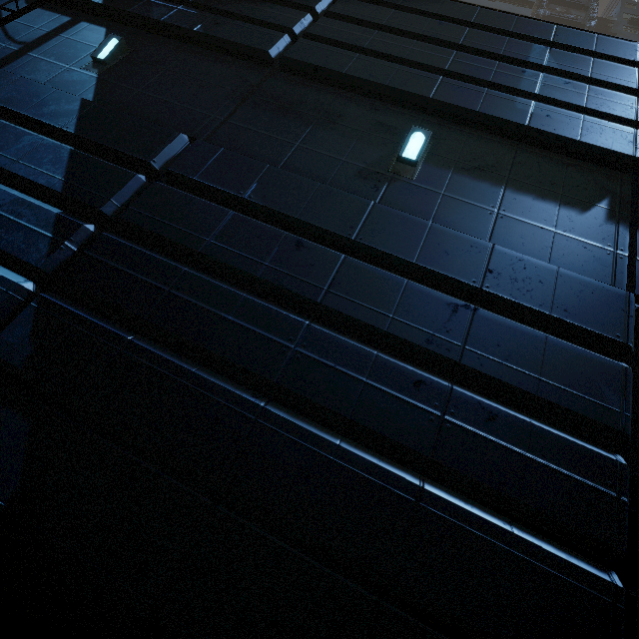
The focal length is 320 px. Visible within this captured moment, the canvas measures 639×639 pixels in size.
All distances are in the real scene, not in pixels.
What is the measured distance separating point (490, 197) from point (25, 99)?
6.98 metres

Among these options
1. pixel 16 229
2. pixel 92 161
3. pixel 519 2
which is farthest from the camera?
pixel 519 2

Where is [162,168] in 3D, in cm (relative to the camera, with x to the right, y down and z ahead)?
(-215, -207, 437)

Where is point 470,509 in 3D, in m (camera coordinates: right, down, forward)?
(1.22, 1.53, 2.58)

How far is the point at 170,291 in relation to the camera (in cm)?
339

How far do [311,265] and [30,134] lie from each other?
4484mm

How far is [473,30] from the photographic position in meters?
6.05

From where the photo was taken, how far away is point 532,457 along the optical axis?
108 inches

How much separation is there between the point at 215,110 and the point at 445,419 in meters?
5.58

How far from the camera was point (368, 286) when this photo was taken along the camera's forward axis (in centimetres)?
348

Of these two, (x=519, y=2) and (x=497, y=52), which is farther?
(x=519, y=2)

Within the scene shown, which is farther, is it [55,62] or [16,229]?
[55,62]

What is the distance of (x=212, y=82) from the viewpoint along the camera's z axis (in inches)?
216

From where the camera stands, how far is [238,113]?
511 cm

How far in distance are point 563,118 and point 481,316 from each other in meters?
3.99

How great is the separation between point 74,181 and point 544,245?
6044mm

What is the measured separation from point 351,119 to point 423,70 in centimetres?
175

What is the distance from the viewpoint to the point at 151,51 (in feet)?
19.2

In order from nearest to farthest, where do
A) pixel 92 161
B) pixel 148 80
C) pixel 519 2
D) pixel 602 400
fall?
pixel 602 400, pixel 92 161, pixel 148 80, pixel 519 2

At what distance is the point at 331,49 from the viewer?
5633 mm

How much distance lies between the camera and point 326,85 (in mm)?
5516

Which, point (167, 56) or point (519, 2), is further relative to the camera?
point (519, 2)

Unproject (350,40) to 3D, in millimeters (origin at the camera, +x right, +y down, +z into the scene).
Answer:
(569, -5053, 5785)
